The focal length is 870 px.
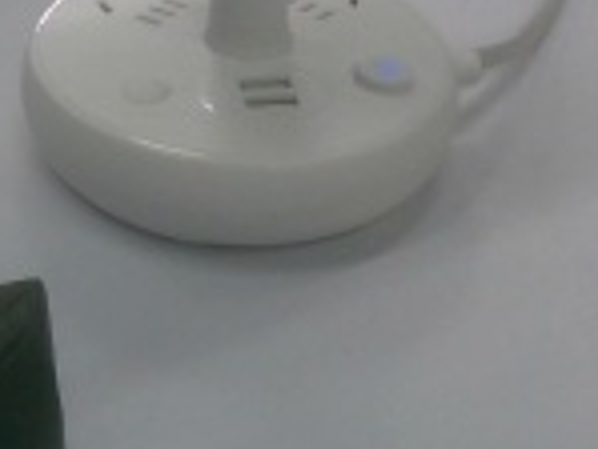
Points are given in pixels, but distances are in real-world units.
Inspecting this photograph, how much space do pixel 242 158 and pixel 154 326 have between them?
4.3 centimetres

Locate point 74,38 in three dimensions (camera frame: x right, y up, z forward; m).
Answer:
(-0.058, 0.049, 0.234)

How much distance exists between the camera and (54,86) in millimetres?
215

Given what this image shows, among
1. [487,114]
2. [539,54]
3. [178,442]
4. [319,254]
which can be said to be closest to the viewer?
[178,442]

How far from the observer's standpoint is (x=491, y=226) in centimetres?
23.2

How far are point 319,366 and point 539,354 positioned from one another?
0.052 m

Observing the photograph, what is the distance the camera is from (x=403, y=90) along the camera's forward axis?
0.226 metres

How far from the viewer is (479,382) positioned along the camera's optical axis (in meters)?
0.190

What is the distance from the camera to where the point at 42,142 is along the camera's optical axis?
22.0cm

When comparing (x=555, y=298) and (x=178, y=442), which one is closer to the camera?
(x=178, y=442)

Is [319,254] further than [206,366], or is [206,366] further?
[319,254]

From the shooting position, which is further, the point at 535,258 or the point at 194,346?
the point at 535,258

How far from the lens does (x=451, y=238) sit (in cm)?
22.7

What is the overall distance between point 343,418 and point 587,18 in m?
0.220

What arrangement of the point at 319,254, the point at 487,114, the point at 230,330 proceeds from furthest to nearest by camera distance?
the point at 487,114, the point at 319,254, the point at 230,330

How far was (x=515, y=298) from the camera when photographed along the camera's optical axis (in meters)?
0.211

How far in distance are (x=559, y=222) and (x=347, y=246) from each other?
61 mm

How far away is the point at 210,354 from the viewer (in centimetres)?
19.1

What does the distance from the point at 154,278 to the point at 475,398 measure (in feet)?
0.261

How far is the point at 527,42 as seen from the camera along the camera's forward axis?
30.4 cm

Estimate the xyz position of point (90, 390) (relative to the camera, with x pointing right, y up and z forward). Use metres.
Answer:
(-0.043, -0.035, 0.181)

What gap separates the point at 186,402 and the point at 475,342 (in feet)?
0.222

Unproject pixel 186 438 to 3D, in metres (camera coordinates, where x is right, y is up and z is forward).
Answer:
(-0.022, -0.043, 0.174)
